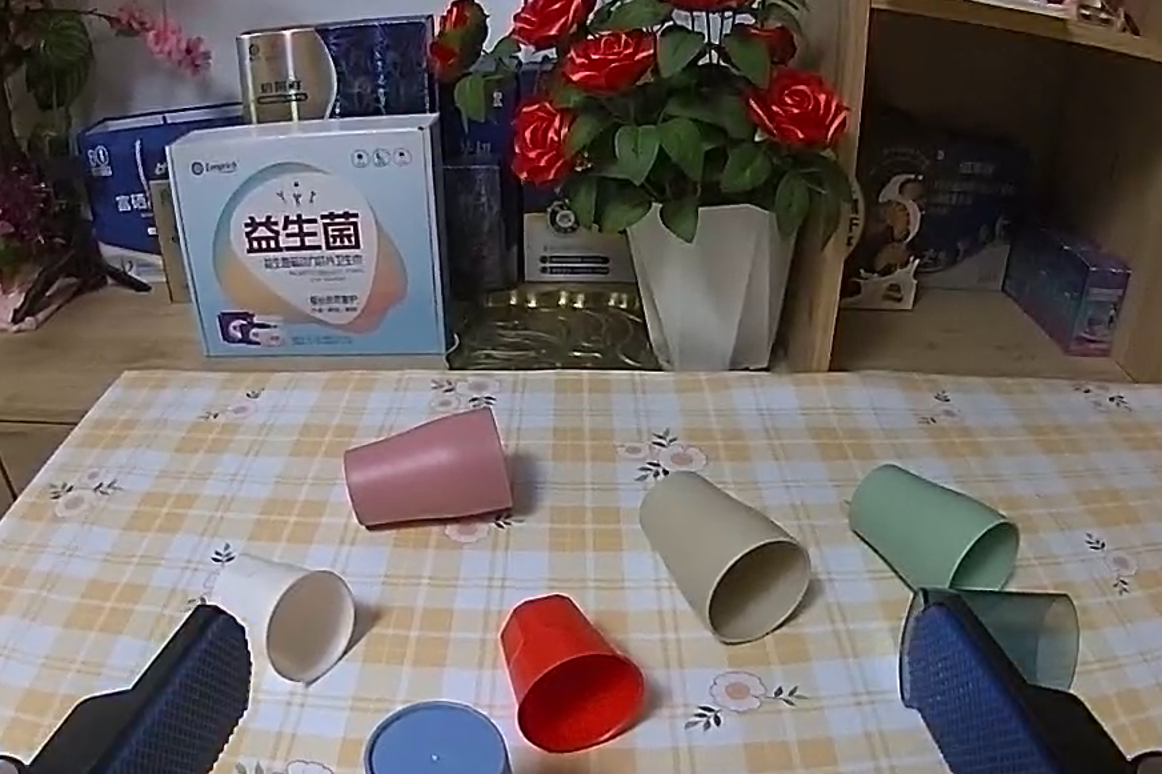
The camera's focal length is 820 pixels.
If the beige cup at (721, 558) tows the green cup at (933, 526) behind it, which way is the pair heading in the image, left or right?
Left.

Which side edge of the frame is the green cup at (933, 526) farthest from: left or right?
Left.

If the arm reached for the image centre instead of the white cup at (289, 616), which way would it be off from the white cup at (289, 616), right or left?
Right.

